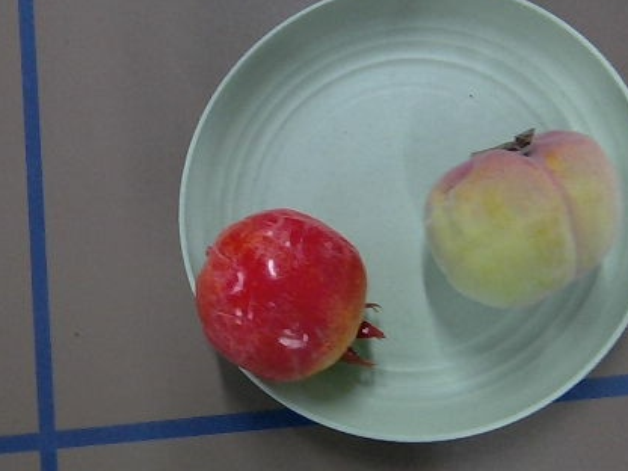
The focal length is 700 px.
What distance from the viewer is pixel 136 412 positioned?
0.378 metres

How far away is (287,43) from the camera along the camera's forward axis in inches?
14.48

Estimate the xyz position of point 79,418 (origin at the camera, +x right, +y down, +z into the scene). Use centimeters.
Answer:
(-13.2, 10.3, 38.0)

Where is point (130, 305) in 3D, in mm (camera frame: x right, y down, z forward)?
(-103, 40, 385)

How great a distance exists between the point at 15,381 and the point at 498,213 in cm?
28.0

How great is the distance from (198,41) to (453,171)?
17.4 cm

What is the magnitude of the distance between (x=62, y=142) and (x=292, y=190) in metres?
0.142

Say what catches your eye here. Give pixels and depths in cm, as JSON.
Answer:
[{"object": "green plate", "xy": [385, 86], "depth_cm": 37.7}]

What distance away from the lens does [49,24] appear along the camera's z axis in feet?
1.351

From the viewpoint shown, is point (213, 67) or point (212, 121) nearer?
point (212, 121)

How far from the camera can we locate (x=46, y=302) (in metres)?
0.390

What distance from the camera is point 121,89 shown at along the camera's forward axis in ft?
1.315

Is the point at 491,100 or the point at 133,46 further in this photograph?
the point at 133,46

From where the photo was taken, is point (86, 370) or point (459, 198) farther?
point (86, 370)

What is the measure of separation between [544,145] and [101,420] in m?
0.268

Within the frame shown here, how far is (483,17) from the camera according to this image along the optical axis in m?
0.363

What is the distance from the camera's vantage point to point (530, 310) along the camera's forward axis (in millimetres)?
353

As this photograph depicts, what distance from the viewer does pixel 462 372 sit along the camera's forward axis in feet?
1.155
